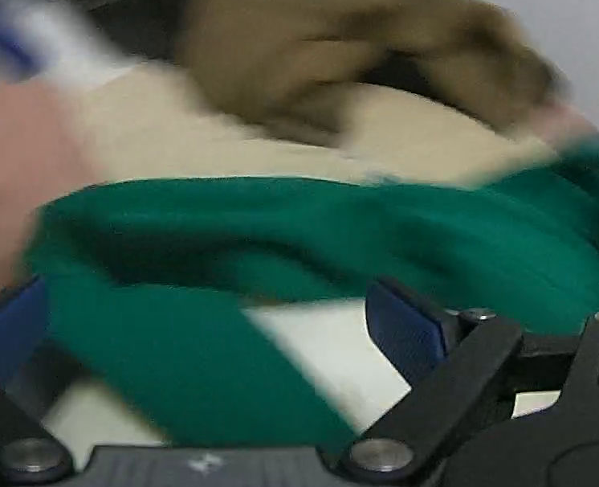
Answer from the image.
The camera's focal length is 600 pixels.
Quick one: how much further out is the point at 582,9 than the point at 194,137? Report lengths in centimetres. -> 94.4
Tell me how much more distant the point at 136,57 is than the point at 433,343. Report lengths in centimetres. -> 41.9
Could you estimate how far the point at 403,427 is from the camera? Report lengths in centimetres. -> 6.9
